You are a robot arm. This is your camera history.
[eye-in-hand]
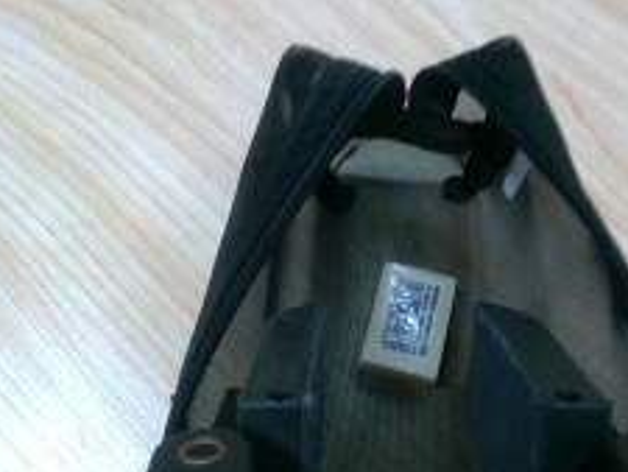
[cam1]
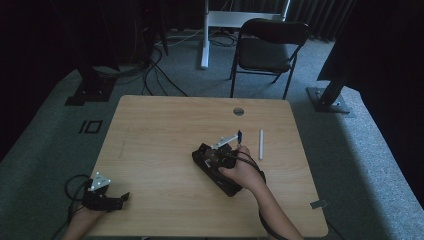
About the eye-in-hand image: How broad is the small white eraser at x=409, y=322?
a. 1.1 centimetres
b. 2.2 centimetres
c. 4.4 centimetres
b. 2.2 centimetres
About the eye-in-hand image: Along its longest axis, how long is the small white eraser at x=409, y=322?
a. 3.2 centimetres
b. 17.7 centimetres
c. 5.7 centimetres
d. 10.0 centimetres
a. 3.2 centimetres
